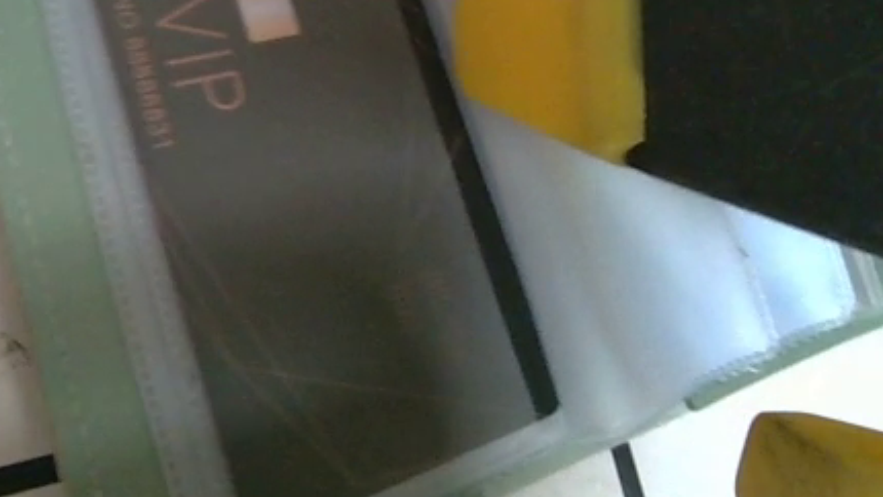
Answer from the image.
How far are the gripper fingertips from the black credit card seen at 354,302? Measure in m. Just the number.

0.035

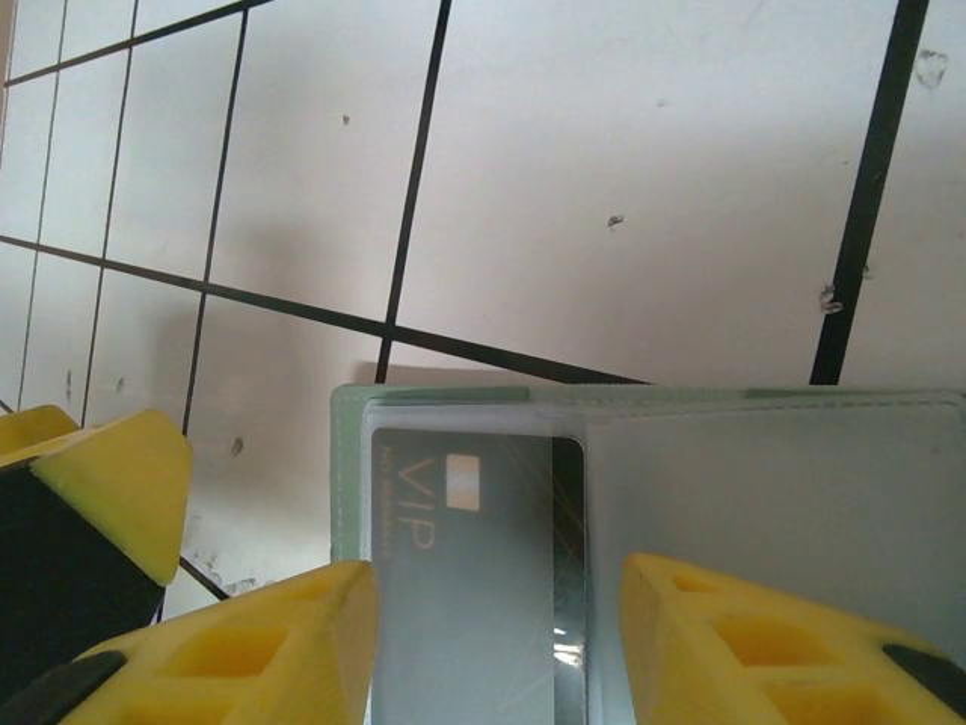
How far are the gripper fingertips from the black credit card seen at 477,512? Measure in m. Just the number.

0.020

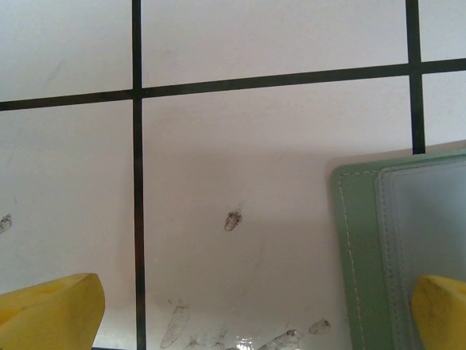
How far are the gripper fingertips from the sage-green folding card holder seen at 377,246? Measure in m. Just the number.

0.042

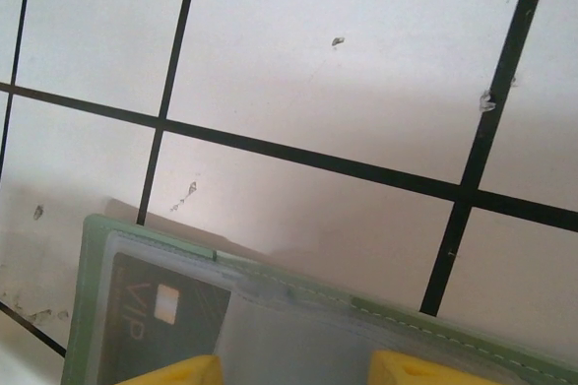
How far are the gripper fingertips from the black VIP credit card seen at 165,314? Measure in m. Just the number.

0.052

